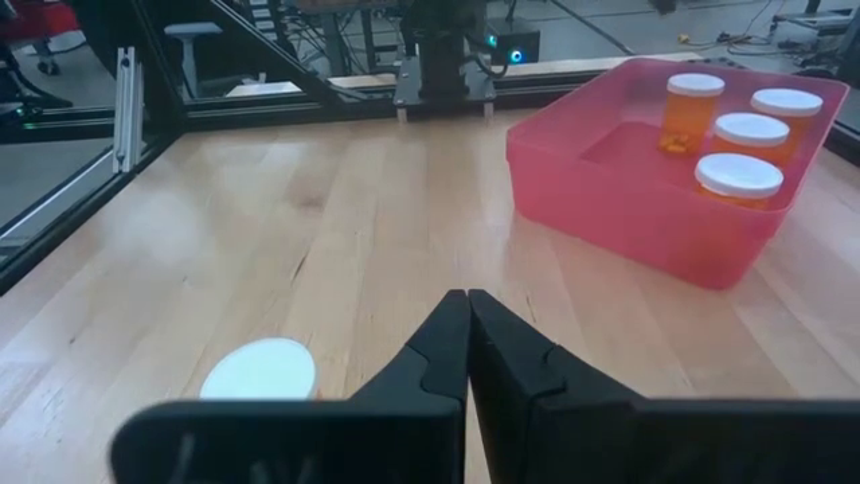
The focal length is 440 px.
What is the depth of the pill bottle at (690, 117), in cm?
40.2
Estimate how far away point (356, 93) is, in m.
0.577
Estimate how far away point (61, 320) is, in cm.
30.2
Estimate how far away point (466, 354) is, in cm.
7.2
